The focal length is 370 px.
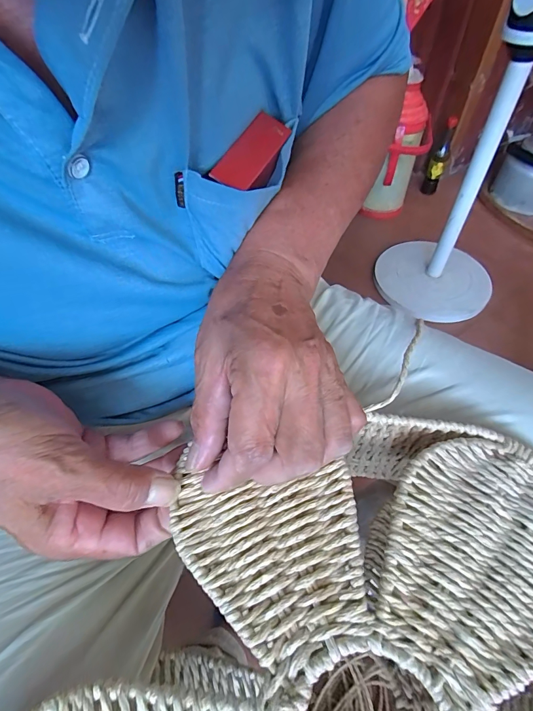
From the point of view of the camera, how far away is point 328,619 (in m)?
0.186

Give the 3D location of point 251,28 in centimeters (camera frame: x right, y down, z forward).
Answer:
(-0.8, -16.8, 18.8)

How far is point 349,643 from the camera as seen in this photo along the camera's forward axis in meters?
0.181

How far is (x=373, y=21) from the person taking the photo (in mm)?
261

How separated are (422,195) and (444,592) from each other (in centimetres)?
136.0

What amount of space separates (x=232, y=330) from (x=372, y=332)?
17.5 centimetres

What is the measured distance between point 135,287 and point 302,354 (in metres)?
0.114

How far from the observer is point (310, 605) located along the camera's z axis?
191mm

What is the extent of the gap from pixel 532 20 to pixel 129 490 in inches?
32.00

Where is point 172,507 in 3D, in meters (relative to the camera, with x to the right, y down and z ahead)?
(-0.057, 0.091, 0.220)

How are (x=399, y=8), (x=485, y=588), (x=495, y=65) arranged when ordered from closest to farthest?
(x=485, y=588) < (x=399, y=8) < (x=495, y=65)

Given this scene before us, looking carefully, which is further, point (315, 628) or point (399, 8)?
point (399, 8)

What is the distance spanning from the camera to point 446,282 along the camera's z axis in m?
0.962

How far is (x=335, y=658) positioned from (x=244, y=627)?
4.6 centimetres

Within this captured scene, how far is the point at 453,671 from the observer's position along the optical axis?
0.175 m

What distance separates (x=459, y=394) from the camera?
27.7 centimetres

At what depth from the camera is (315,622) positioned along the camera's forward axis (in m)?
0.186

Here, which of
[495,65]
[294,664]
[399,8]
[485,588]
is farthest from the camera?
[495,65]

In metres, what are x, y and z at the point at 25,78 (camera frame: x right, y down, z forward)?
(-0.096, -0.110, 0.145)

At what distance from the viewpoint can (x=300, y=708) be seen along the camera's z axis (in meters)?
0.166

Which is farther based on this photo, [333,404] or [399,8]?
[399,8]

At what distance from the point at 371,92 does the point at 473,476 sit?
0.294m
